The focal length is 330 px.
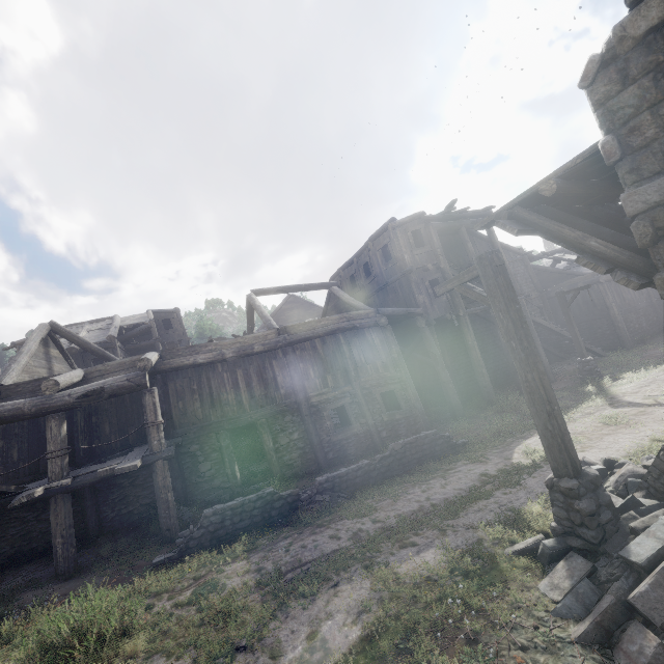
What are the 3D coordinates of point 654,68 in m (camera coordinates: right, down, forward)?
(4.12, -3.36, 4.25)

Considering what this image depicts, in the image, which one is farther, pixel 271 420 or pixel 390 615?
pixel 271 420

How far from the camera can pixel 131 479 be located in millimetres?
10820

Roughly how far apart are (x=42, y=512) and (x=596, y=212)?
55.7 feet

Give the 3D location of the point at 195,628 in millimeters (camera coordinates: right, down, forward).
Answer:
(-2096, 4552, 5102)

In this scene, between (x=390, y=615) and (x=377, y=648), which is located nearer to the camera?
(x=377, y=648)

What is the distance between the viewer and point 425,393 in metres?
19.3

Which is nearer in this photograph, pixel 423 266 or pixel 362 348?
pixel 362 348

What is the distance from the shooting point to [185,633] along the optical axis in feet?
16.5

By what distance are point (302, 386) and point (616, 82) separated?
1150 cm

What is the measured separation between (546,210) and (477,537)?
6536mm

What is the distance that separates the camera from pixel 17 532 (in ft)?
31.3

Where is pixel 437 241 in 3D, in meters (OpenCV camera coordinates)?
(5.67, -4.89, 17.88)

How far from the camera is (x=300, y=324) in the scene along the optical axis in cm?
1393

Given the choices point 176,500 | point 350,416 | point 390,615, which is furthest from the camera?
point 350,416

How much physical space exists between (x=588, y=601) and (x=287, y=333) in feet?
37.1

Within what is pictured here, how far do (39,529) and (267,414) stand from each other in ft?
23.8

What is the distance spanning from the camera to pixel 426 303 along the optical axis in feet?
55.4

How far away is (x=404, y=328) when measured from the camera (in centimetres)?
1702

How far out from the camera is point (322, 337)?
14.1 metres

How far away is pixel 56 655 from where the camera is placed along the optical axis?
495 centimetres

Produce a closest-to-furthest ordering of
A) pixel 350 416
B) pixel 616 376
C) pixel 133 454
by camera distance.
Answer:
pixel 133 454 → pixel 350 416 → pixel 616 376

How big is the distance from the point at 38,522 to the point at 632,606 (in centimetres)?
1362
